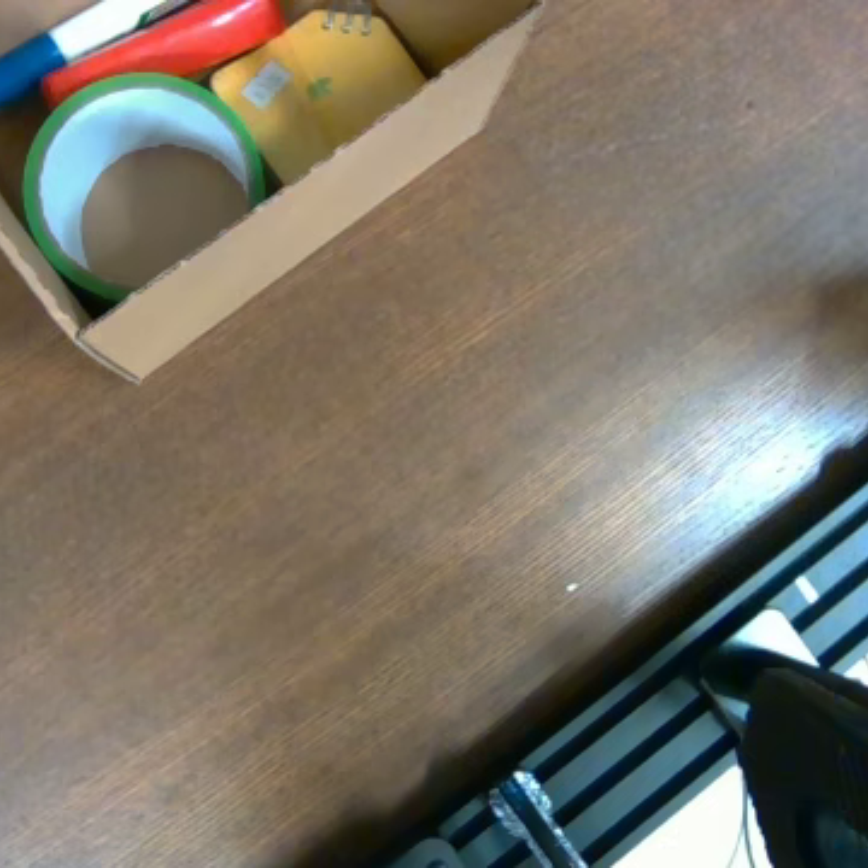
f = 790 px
Query: Does the blue marker at pixel 3,80 sit left of your fingertips?
1) No
2) Yes
Result: 2
Query: Give the sideways direction in the photo in which the green tape roll at pixel 133,112 must be moved to align with the gripper.
1) right
2) left
Result: 1
